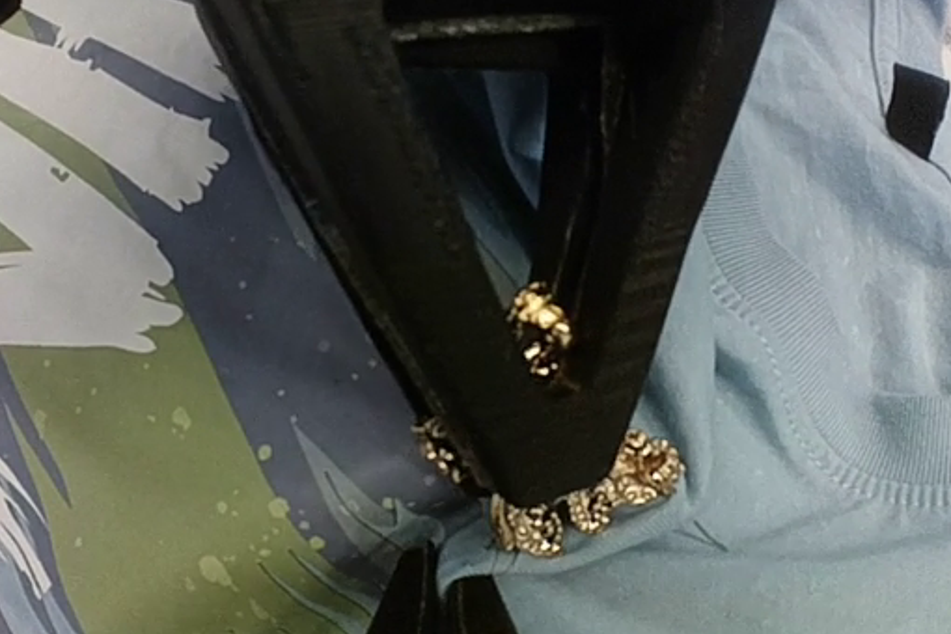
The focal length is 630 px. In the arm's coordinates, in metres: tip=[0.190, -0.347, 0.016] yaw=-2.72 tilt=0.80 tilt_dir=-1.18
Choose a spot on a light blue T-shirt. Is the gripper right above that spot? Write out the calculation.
Light blue T-shirt: pixel (838, 541)
Where the gripper would land: (442, 570)
Error right in the image ≈ 0.075 m
Error up in the image ≈ -0.003 m
Image right, in the arm's axes = (cos(yaw), sin(yaw)) = (cos(-2.72), sin(-2.72)) = (-0.912, -0.409)
Image up, in the arm's axes = (-sin(yaw), cos(yaw)) = (0.409, -0.912)
Move = error right · image right + error up · image up = 0.075 · (-0.912, -0.409) + (-0.003) · (0.409, -0.912) = (-0.070, -0.028) m
New position = tip + move = (0.190, -0.347) + (-0.070, -0.028) = (0.120, -0.375) m
Length of the move = √((-0.070)² + (-0.028)²) = 0.075 m
Lined up (within 0.02 m)? 0.075 ≥ 0.02, so no
